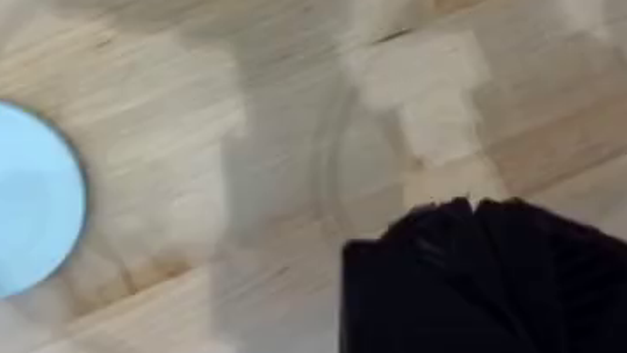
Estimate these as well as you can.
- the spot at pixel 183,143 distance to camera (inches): 15
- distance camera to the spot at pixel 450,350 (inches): 5
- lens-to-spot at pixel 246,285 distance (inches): 16
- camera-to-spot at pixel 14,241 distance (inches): 15
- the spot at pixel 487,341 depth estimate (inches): 5
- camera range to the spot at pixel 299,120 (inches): 16
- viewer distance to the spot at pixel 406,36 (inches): 16
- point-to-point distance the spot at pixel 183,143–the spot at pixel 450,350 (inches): 11
